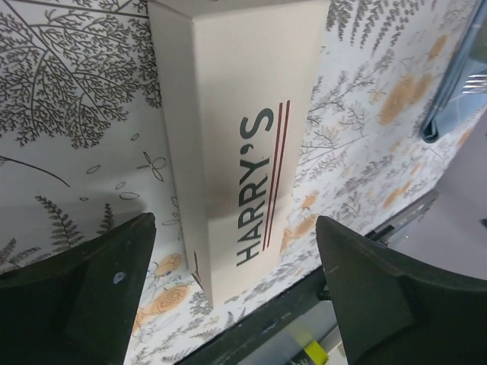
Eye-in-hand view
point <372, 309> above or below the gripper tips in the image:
below
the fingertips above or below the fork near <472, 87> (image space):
below
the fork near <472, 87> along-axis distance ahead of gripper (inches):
9.7
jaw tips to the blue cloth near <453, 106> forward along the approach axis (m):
0.217
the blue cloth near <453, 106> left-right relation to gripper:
right
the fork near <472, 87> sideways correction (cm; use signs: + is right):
29.0
